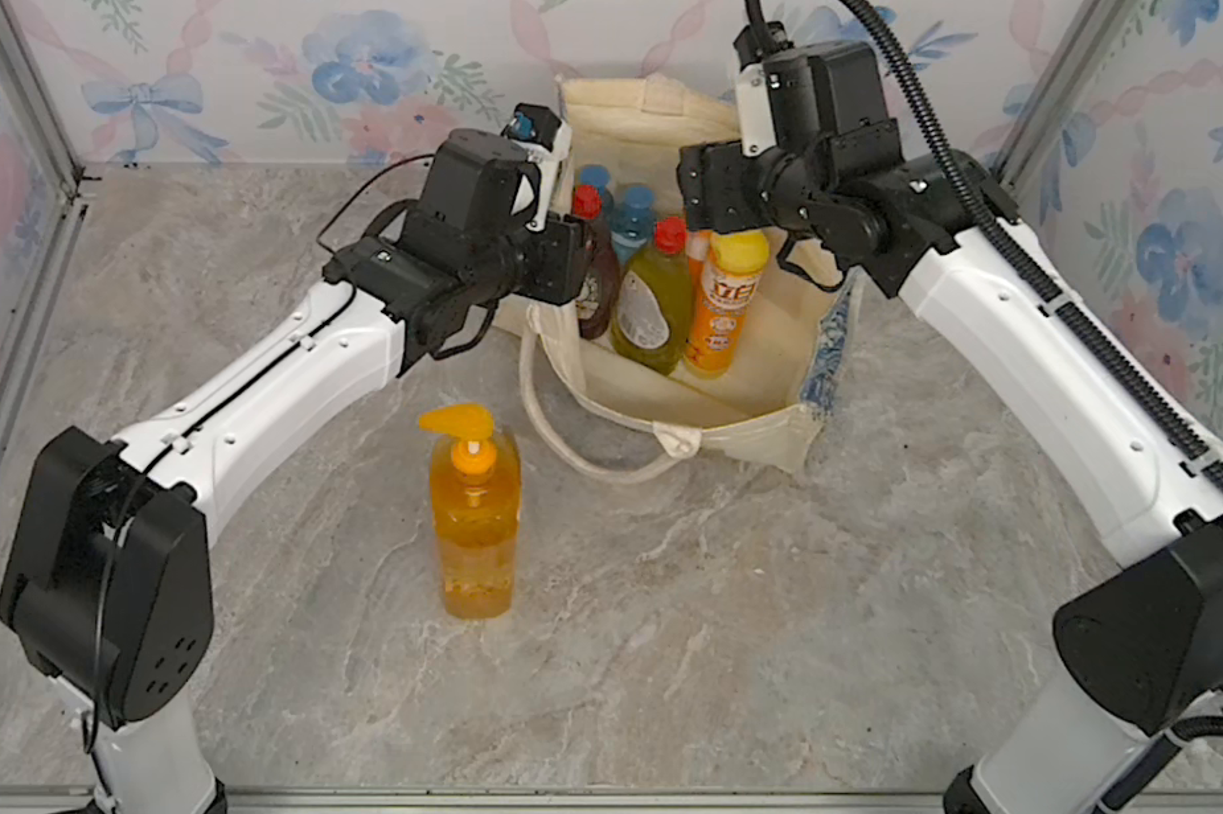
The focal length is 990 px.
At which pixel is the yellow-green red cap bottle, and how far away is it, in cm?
(653, 307), 96.3 cm
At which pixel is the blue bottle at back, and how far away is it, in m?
(630, 222), 1.007 m
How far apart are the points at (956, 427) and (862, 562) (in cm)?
19.4
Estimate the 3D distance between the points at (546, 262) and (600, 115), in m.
0.22
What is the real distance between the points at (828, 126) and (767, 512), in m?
0.48
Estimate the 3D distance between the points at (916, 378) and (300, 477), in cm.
65.1
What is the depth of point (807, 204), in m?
0.63
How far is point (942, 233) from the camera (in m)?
0.54
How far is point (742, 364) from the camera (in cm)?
105.2
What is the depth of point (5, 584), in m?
0.50
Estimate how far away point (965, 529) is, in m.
0.94
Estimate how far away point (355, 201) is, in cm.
72.8
